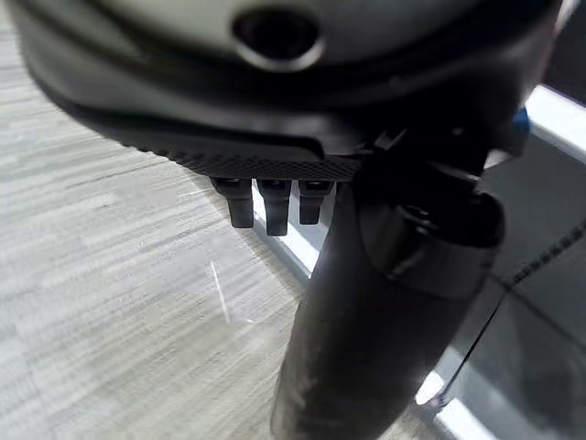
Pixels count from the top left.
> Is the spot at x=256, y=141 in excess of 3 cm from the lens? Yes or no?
Yes
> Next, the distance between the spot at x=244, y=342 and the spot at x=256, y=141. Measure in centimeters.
About 54.4 cm
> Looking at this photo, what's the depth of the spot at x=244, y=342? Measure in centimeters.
About 53.6 cm
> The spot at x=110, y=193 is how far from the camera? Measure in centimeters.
About 69.9 cm
